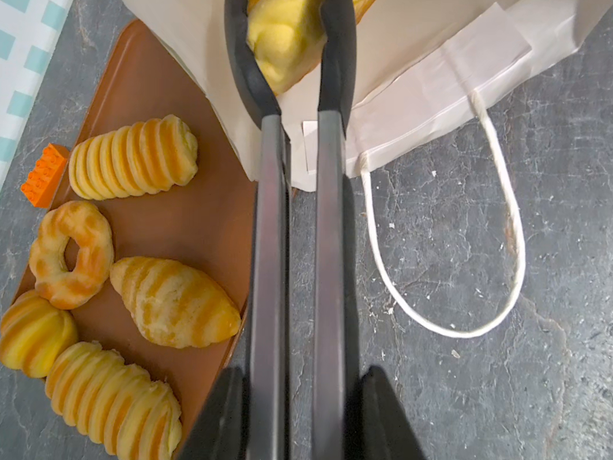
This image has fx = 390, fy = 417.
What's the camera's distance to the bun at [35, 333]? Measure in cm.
40.1 cm
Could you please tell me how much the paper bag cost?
I'm sorry, but the photo doesn't show what the bag cost, so I can't tell.
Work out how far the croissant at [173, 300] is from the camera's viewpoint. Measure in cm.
34.4 cm
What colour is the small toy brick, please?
The small toy brick is orange.
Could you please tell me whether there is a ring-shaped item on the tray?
Yes, there is a ring-shaped item on the tray.
